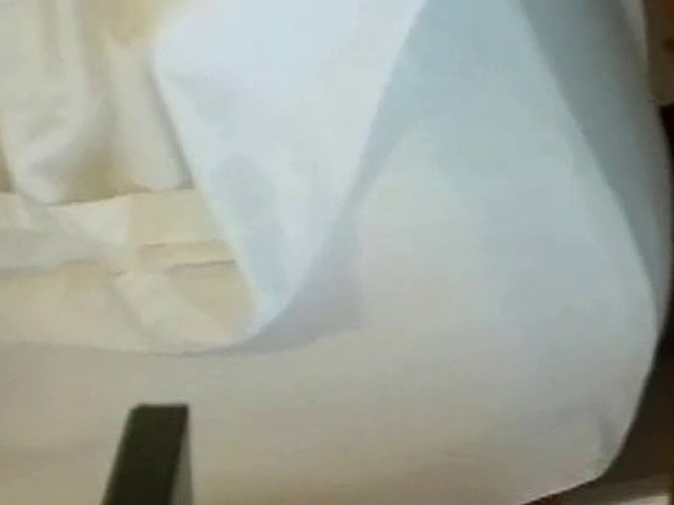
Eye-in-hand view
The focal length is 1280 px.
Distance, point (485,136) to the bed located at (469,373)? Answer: 0.109 metres
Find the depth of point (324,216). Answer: 0.495 metres
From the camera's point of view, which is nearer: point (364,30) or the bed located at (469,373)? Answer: Point (364,30)
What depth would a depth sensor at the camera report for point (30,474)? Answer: 0.630 metres
